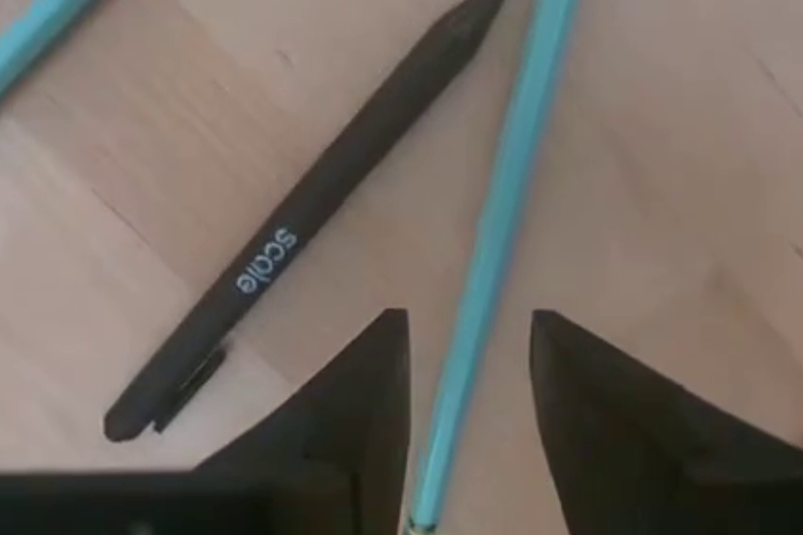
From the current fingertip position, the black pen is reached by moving 3 centimeters left, 1 centimeter up and 3 centimeters forward.
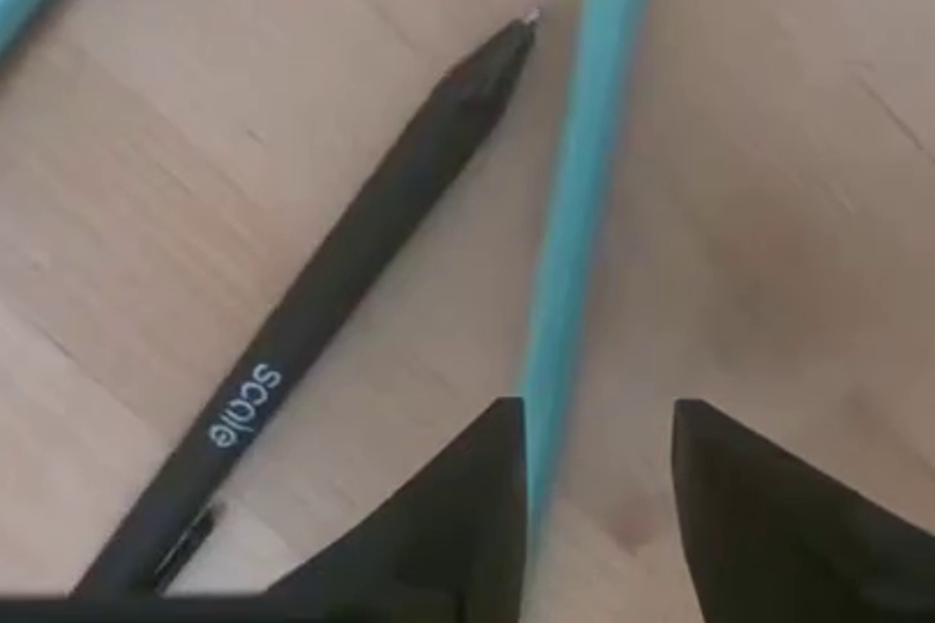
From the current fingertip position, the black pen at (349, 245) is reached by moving 4 centimeters left, 3 centimeters up and 1 centimeter forward.
